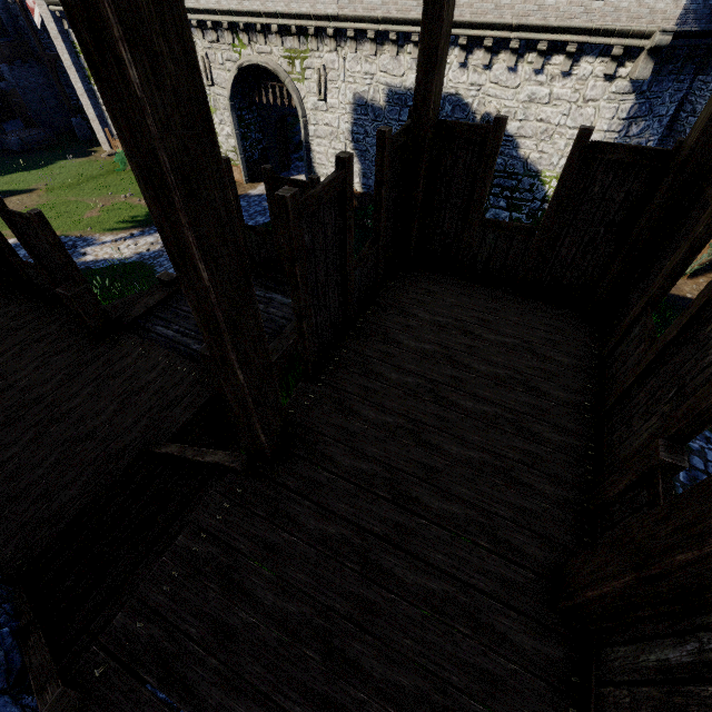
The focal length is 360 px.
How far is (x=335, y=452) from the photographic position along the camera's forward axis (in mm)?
3664

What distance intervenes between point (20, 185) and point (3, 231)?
248 inches

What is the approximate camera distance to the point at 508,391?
4219mm

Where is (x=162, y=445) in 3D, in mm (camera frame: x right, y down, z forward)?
(-2542, 1179, 4688)

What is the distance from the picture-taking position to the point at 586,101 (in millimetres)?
13875

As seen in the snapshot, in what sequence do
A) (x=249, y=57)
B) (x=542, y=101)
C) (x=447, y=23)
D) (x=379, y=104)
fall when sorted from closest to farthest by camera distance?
(x=447, y=23) < (x=542, y=101) < (x=379, y=104) < (x=249, y=57)

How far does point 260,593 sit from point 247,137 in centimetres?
2609

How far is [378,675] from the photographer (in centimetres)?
250

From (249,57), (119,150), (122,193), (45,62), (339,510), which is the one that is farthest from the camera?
(45,62)

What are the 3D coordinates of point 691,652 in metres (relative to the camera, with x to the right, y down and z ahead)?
(1.65, 1.46, 1.75)

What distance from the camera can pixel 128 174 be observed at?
81.4 ft

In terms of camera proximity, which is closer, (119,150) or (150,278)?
(150,278)

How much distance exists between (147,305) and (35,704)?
19.4ft

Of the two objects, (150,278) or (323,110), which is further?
(323,110)

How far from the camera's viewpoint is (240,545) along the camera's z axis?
306 centimetres

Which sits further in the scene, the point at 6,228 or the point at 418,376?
the point at 6,228

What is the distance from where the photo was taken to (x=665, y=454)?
2.45 meters

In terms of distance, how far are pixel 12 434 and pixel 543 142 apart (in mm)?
19464

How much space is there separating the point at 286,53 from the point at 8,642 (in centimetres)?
2270

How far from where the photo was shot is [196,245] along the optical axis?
5.89 ft

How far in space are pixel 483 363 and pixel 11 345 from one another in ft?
25.8

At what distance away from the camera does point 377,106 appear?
682 inches

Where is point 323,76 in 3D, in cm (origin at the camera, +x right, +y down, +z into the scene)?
(-160, -1367, 1739)
